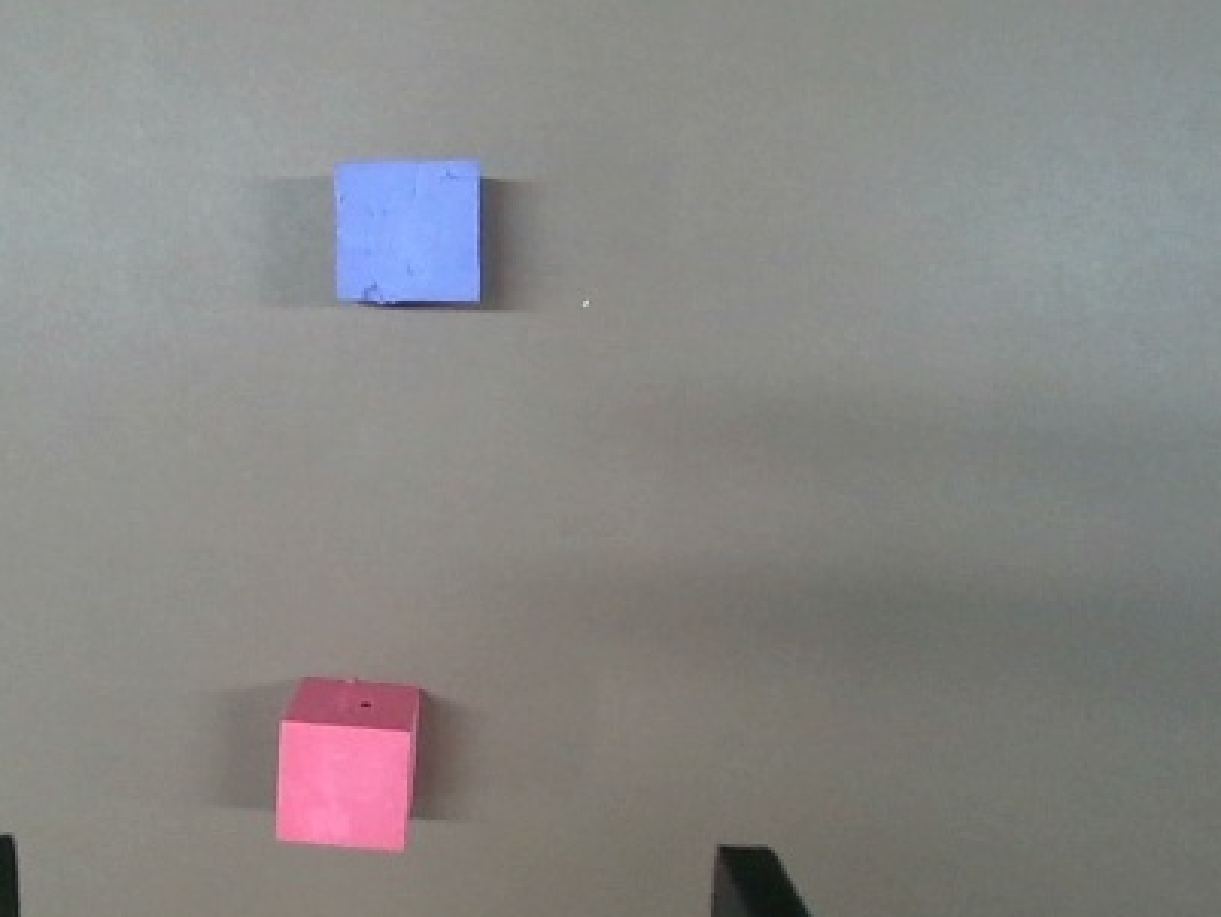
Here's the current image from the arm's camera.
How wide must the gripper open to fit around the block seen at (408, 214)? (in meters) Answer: 0.060
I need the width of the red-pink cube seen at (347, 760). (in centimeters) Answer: 6.0
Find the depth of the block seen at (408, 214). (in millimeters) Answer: 502
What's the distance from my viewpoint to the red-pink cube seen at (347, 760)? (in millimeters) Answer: 538
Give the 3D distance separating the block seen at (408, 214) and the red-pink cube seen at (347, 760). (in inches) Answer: 9.7
